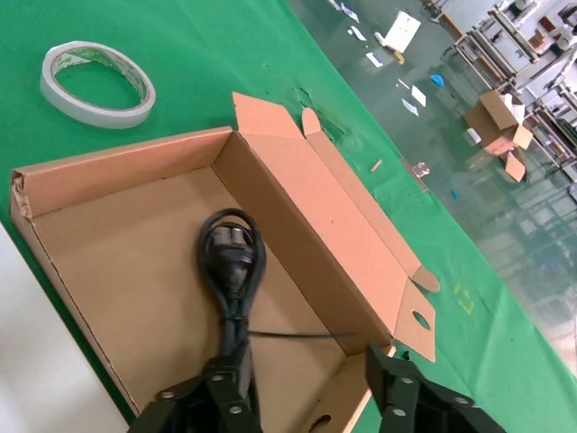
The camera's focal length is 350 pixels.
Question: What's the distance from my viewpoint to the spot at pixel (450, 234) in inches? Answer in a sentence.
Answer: The spot at pixel (450, 234) lies at roughly 23.8 inches from the camera.

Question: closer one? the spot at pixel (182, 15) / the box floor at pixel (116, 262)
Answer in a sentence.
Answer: The nearer to the camera, of the spot at pixel (182, 15) and the box floor at pixel (116, 262), is the box floor at pixel (116, 262).

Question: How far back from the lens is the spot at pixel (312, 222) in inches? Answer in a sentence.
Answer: The camera depth at the spot at pixel (312, 222) is 12.8 inches.

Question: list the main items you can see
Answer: I can see an open cardboard box, a black power cord, a roll of tape, a green table covering, a white surface at the lower left, a black gripper, and a second box and litter on the floor.

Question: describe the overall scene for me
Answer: A black gripper is over an open cardboard box on a green-covered table, next to a bundled black power cord. A roll of tape sits on the green surface near the box. Past the table edge there's a grey floor with scattered scraps, another cardboard box and some cluttered racks or benches.

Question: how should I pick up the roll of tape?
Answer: It's lying flat with its hole facing up, so put one finger in the hole and one outside, pinch the ring wall and lift straight up.

